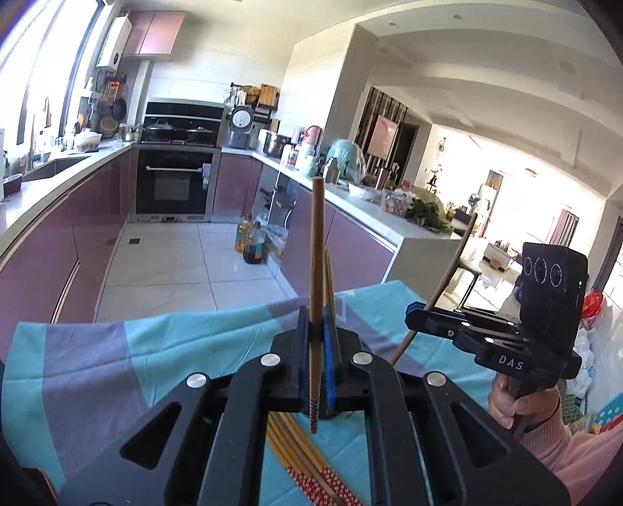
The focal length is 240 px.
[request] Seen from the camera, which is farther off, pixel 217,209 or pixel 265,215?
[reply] Pixel 217,209 is the more distant one.
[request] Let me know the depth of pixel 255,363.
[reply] Pixel 255,363 sits about 8 cm away.
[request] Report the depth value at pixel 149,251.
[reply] 159 cm.
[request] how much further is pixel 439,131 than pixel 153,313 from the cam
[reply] About 293 cm.
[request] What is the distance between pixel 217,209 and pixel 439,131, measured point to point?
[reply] The distance is about 450 cm.
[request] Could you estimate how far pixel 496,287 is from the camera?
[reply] Roughly 343 cm from the viewpoint.
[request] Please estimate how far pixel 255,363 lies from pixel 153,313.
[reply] Best guess: 141 cm.
